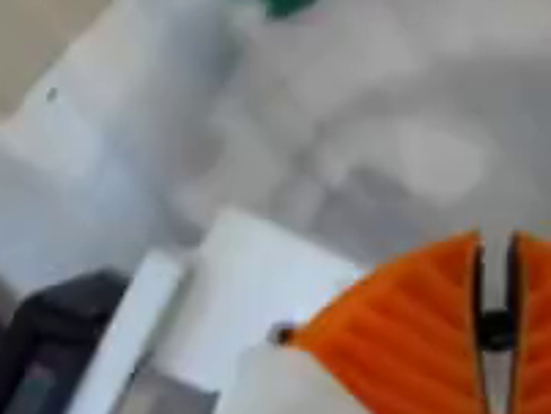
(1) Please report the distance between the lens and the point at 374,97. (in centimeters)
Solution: Approx. 39.4 cm
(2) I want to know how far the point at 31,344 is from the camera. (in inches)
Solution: Approx. 8.8 in
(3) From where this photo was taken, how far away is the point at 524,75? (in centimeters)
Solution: Approx. 38.1 cm
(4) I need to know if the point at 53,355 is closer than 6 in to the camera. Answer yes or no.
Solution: No
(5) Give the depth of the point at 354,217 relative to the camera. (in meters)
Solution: Approx. 0.402 m
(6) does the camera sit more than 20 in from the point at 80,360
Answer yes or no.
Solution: No
